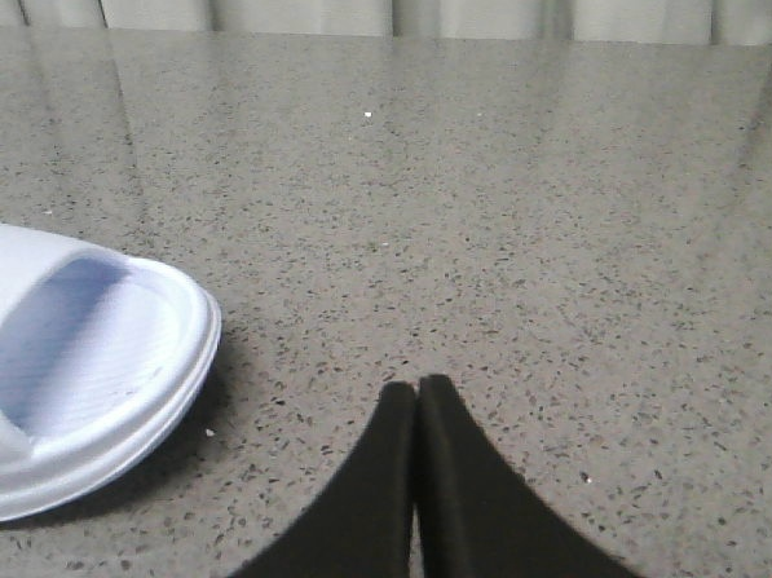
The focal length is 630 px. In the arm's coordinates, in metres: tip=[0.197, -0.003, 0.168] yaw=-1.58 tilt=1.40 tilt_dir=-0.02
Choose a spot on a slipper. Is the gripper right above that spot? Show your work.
Slipper: at (89, 370)
Spot straight below the gripper: below the picture
Gap right in the picture ~ -0.095 m
Gap up in the picture ~ 0.058 m
Picture right, in the arm's axes = (cos(yaw), sin(yaw)) = (cos(-1.58), sin(-1.58)) = (-0.009, -1.000)
Picture up, in the arm's axes = (-sin(yaw), cos(yaw)) = (1.000, -0.009)
Move = gap right * picture right + gap up * picture up = -0.095 * (-0.009, -1.000) + 0.058 * (1.000, -0.009) = (0.059, 0.094) m
Target = tip + move = (0.197, -0.003) + (0.059, 0.094) = (0.256, 0.091) m
Length of the move = sqrt(0.059**2 + 0.094**2) = 0.111 m
Lined up (within 0.02 m)? 0.111 >= 0.02, so no
